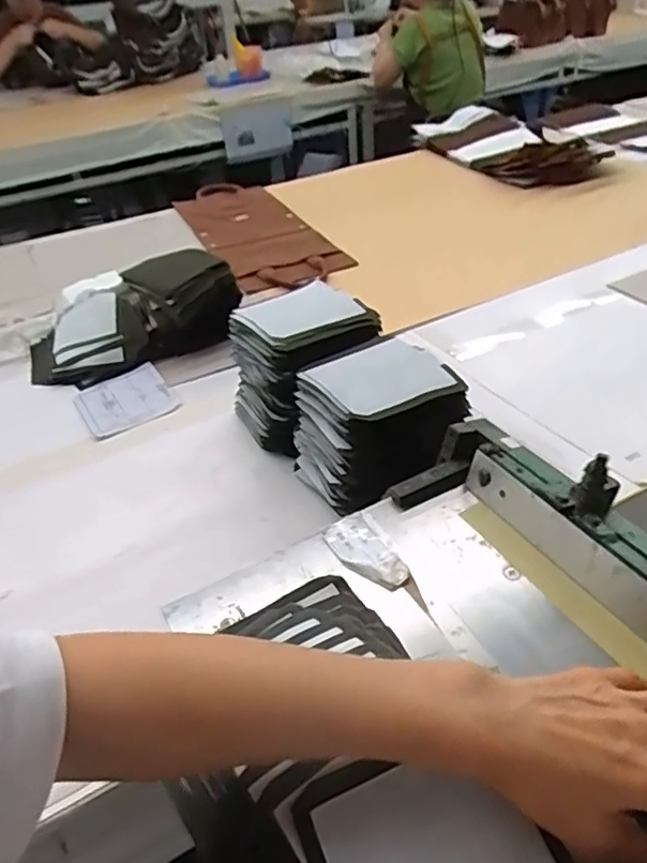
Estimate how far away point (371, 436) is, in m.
0.65
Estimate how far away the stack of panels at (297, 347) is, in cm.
80.6
